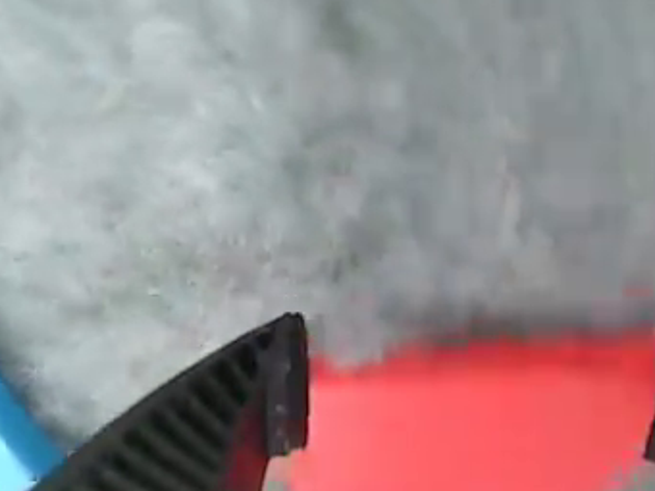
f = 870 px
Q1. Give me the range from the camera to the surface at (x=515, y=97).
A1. 122 mm.

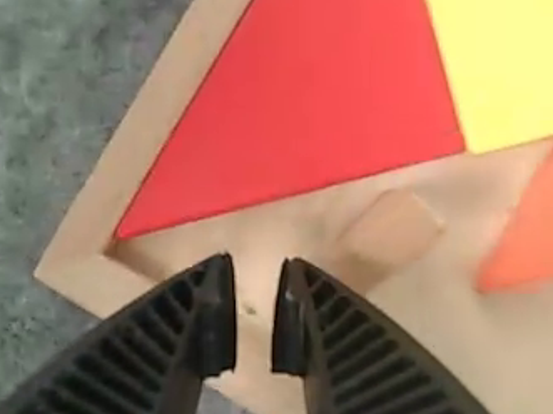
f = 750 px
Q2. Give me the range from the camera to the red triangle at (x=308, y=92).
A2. 144 mm.

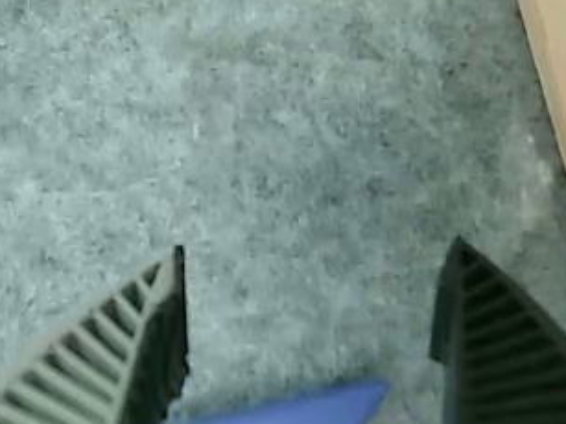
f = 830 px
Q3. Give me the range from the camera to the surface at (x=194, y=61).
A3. 185 mm.

